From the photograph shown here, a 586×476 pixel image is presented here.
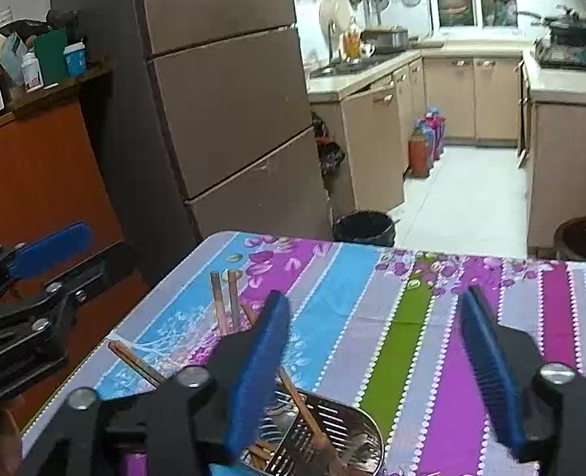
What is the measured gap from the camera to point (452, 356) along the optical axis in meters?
0.432

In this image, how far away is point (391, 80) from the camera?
6.927 ft

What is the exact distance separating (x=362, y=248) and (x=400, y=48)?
2497 mm

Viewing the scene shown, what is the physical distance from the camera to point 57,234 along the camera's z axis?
21.1cm

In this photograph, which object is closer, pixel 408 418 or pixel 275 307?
pixel 275 307

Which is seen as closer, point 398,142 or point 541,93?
point 541,93

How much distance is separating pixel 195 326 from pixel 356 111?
4.552 feet

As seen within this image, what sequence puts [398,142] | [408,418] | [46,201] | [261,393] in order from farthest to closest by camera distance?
[398,142] > [46,201] > [408,418] > [261,393]

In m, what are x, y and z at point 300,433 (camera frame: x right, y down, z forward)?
(-0.001, 0.153, 0.286)

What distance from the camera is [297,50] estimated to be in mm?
1154

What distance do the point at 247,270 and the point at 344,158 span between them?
120.4cm

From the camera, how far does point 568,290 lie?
453 mm

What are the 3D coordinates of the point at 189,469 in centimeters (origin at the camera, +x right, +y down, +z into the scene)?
(-2.0, 4.0, 5.9)

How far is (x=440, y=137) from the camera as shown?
2.705 m

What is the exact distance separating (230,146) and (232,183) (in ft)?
0.313

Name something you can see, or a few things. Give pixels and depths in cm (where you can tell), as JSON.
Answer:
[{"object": "orange cabinet", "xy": [19, 177]}, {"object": "bin", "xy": [364, 226], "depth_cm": 174.3}, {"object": "tablecloth", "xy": [426, 307], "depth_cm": 51.5}, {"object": "tall fridge", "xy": [219, 35], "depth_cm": 89.5}]

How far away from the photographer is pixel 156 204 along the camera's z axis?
1.042 metres

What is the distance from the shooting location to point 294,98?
1189mm
